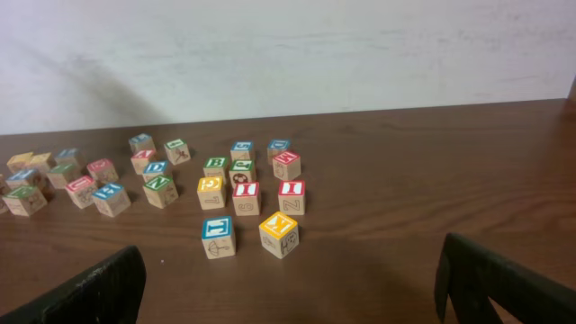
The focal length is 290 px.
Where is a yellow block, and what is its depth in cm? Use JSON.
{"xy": [279, 224], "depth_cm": 30.4}
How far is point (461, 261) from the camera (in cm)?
8.4
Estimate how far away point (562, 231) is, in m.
0.31
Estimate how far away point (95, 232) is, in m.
0.36
